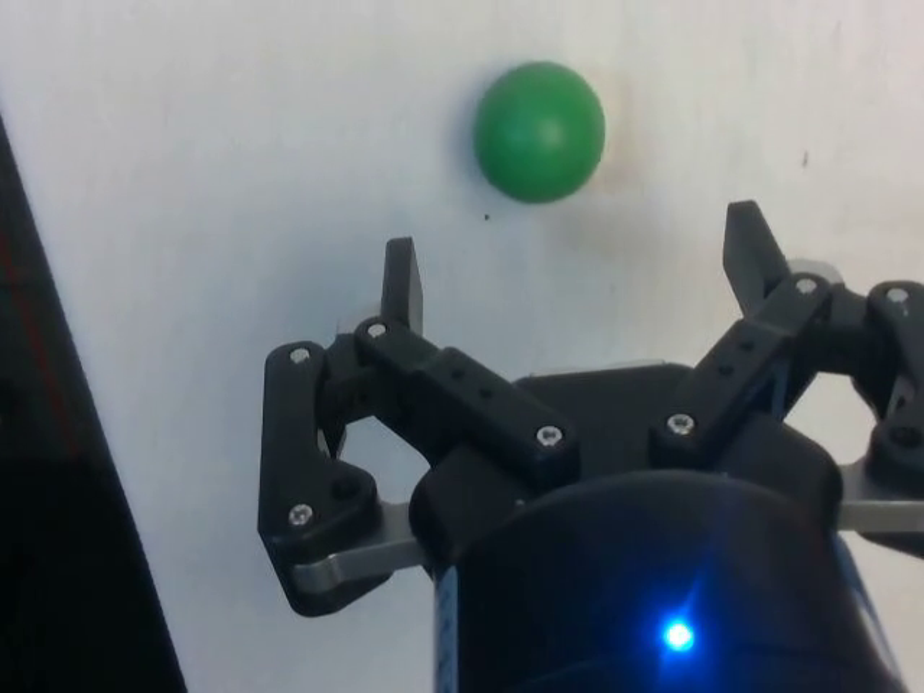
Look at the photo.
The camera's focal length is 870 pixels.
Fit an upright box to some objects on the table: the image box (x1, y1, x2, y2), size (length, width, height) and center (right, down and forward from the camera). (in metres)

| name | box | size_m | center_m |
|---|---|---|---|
| green ball | [474, 62, 605, 202] | [0.040, 0.039, 0.044] | [0.025, -0.073, 0.289] |

